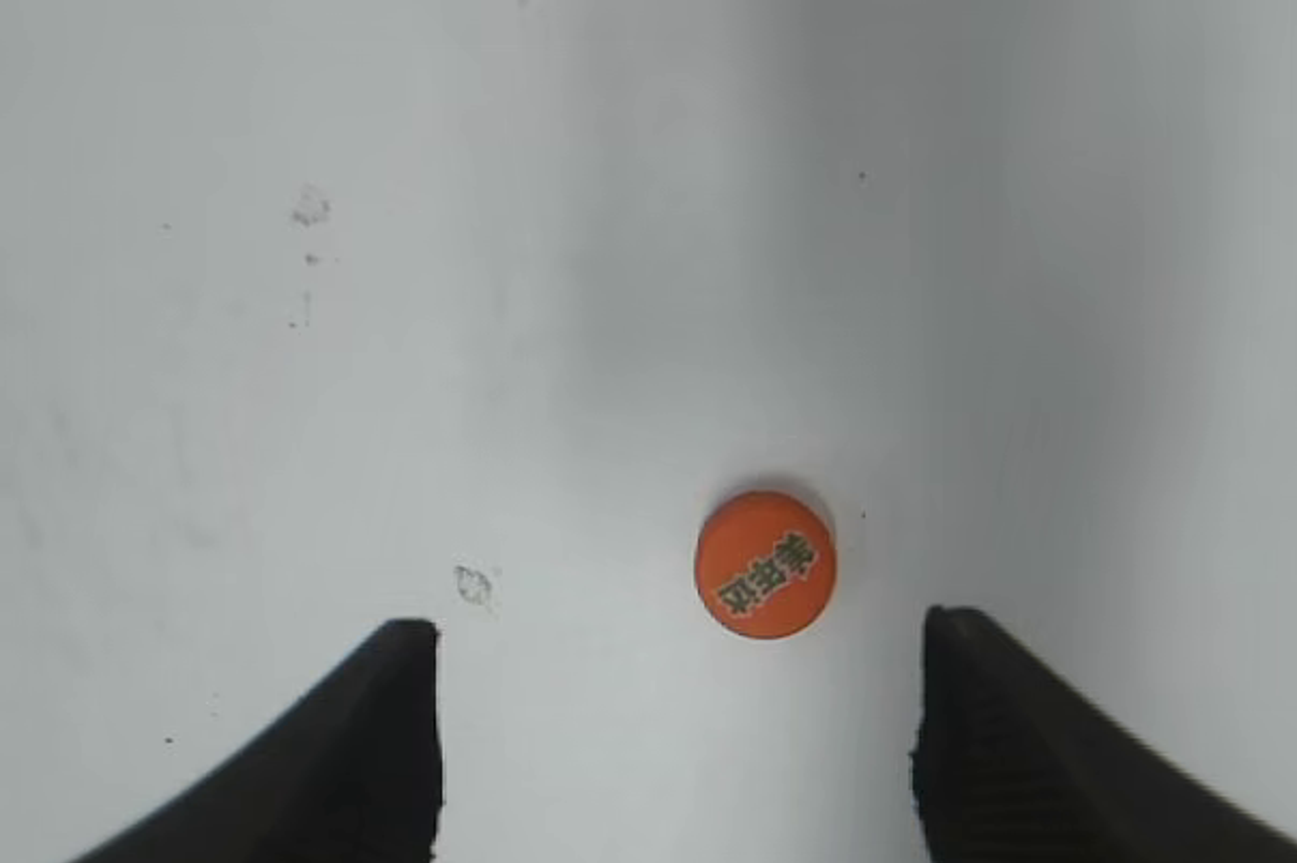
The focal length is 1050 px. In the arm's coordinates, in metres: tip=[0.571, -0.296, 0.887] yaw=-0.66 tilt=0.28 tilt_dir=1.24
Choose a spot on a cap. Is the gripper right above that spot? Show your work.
Cap: at (763, 559)
Going straight down, the gripper lands at: (717, 526)
Offset right in the image: about 0.010 m
Offset up in the image: about -0.006 m
Image right, in the arm's axes = (cos(yaw), sin(yaw)) = (cos(-0.66), sin(-0.66)) = (0.790, -0.613)
Image up, in the arm's axes = (-sin(yaw), cos(yaw)) = (0.613, 0.790)
Move = offset right * image right + offset up * image up = 0.010 * (0.790, -0.613) + (-0.006) * (0.613, 0.790) = (0.004, -0.011) m
Goal = tip + move = (0.571, -0.296) + (0.004, -0.011) = (0.575, -0.307) m
Distance to move = sqrt(0.004^2 + (-0.011)^2) = 0.012 m
Lined up (within 0.02 m)? 0.012 < 0.02, so yes
